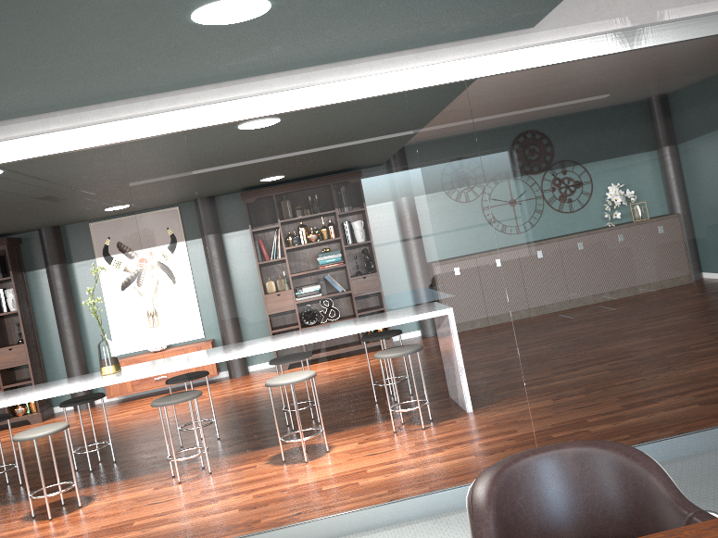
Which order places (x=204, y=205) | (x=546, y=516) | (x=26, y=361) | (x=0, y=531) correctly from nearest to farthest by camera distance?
(x=546, y=516)
(x=204, y=205)
(x=0, y=531)
(x=26, y=361)

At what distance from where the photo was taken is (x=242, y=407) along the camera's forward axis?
3.62 metres

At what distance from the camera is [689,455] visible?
3.78m

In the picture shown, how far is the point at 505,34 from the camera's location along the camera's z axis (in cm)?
359

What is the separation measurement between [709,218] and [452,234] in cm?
121

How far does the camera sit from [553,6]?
127 inches

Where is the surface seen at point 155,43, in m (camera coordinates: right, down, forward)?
(-0.67, -0.74, 2.69)

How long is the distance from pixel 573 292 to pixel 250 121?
1645mm

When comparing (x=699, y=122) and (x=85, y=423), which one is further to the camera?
(x=85, y=423)

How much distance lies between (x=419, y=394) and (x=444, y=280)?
52cm

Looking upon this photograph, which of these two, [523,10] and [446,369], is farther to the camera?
[446,369]

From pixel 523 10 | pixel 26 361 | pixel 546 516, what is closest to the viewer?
pixel 546 516

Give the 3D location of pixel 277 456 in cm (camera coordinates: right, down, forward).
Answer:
(-36, 82, 364)

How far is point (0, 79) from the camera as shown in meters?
2.76

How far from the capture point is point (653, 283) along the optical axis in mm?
3767

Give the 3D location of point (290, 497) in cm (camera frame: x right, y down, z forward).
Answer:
(-30, 100, 365)

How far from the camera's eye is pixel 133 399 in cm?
909

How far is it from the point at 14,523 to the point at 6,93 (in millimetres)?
3037

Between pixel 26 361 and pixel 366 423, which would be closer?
pixel 366 423

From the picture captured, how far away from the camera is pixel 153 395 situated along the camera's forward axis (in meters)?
9.07

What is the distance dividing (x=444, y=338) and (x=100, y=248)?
21.2ft

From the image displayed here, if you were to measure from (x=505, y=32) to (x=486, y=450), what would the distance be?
6.12 feet

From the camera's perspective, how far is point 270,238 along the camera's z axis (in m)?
3.62
